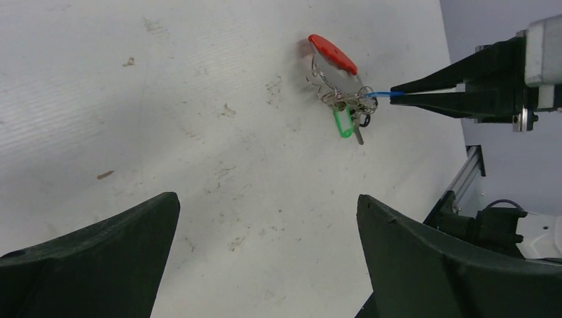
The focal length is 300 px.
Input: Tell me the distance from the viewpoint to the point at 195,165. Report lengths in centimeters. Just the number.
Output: 28.0
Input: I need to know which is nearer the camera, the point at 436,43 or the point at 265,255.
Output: point at 265,255
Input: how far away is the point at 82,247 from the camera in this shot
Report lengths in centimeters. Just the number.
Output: 7.8
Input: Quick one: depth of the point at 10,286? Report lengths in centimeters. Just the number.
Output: 5.6
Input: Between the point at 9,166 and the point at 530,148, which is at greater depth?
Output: point at 530,148
